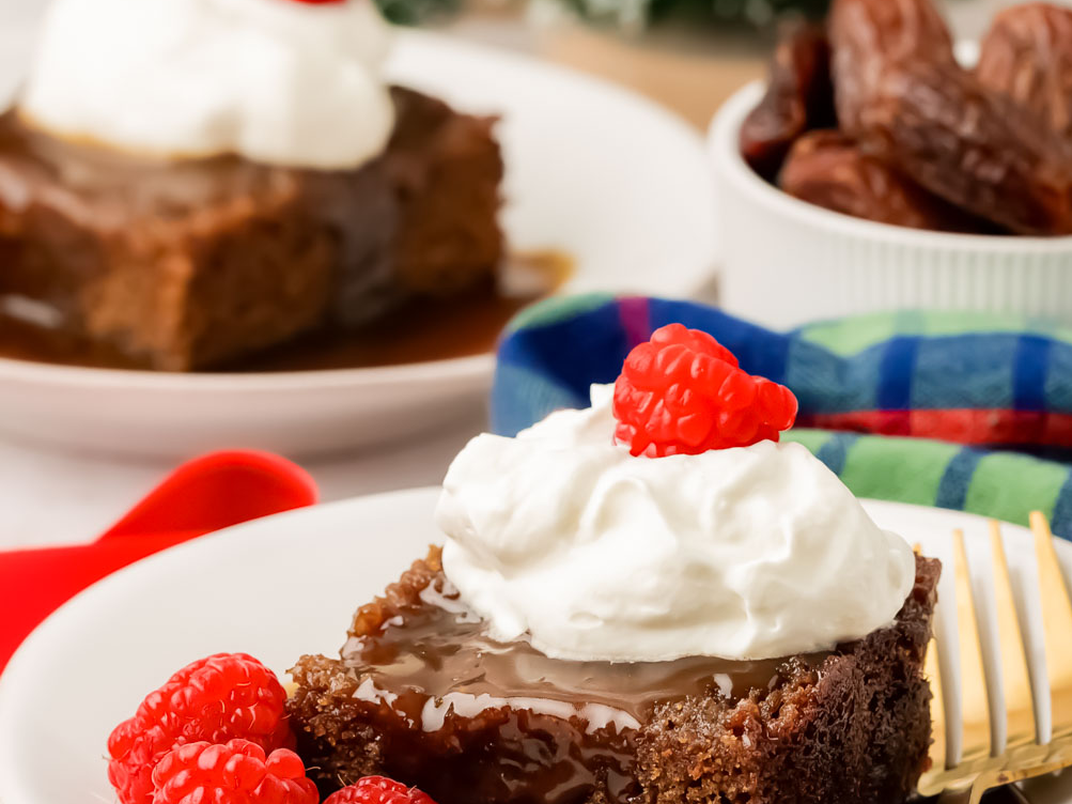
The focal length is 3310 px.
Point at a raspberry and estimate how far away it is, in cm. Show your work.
Position in the image: (195, 716)
Edge pixels: (108, 774), (274, 673)
Size in pixels = √((274 − 108)² + (774 − 673)²) = 194 px
Actual size ≈ 2.7 cm
Distance from the camera = focal length × actual size / size in pixels = 3310 × 2.7 / 194 = 46.1 cm
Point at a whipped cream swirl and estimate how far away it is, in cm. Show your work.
Position in the image: (662, 547)
Edge pixels: (439, 516), (912, 578)
Size in pixels = √((912 − 439)² + (578 − 516)²) = 477 px
Actual size ≈ 6.8 cm
Distance from the camera = focal length × actual size / size in pixels = 3310 × 6.8 / 477 = 47.2 cm
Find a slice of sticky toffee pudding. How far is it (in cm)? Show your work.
Position in the image: (625, 745)
Edge pixels: (291, 711), (914, 781)
Size in pixels = √((914 − 291)² + (781 − 711)²) = 627 px
Actual size ≈ 8.8 cm
Distance from the camera = focal length × actual size / size in pixels = 3310 × 8.8 / 627 = 46.5 cm
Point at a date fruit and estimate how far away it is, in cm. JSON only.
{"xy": [974, 148], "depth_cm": 58.6}
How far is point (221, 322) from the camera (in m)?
0.672
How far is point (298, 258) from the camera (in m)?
0.683
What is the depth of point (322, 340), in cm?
69.8
